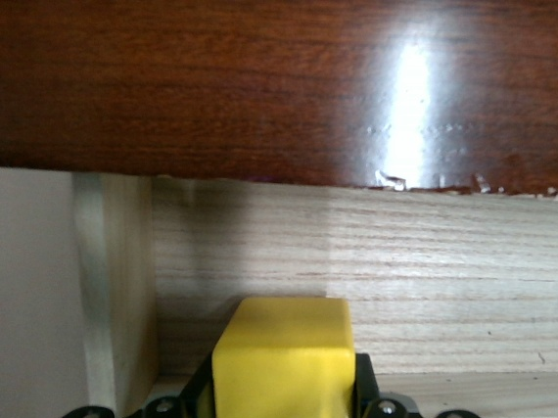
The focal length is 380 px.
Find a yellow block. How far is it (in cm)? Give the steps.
Pixel: (284, 354)
Endpoints: (214, 383), (352, 383)
Span in pixels = 352 - 214 = 138 px
Actual span ≈ 4.8 cm
Depth = focal length × actual span / span in pixels = 380 × 4.8 / 138 = 13.2 cm
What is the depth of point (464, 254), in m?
0.197
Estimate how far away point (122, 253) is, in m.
0.146
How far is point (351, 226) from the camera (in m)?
0.188
